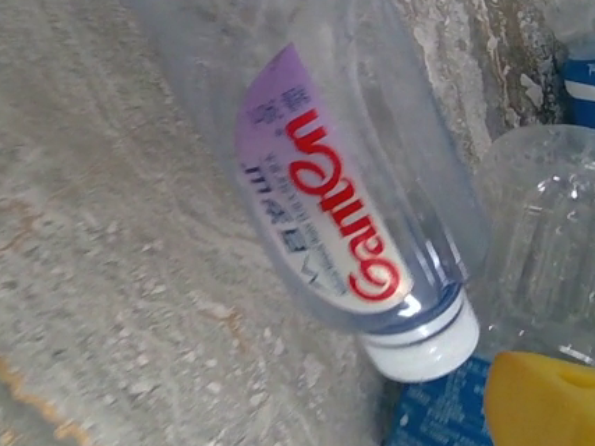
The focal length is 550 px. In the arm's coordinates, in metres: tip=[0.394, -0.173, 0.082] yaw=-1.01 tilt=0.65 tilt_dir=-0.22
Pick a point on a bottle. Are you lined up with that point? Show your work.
Bottle: pixel (276, 29)
Where the gripper would land, going straight down: (121, 310)
Error right in the image ≈ 0.025 m
Error up in the image ≈ 0.069 m
Image right, in the arm's axes = (cos(yaw), sin(yaw)) = (cos(-1.01), sin(-1.01)) = (0.532, -0.847)
Image up, in the arm's axes = (-sin(yaw), cos(yaw)) = (0.847, 0.532)
Move = error right × image right + error up × image up = 0.025 × (0.532, -0.847) + 0.069 × (0.847, 0.532) = (0.072, 0.016) m
New position = tip + move = (0.394, -0.173) + (0.072, 0.016) = (0.466, -0.157) m
Distance to move = √(0.072² + 0.016²) = 0.074 m
Lined up (within 0.02 m)? 0.074 ≥ 0.02, so no
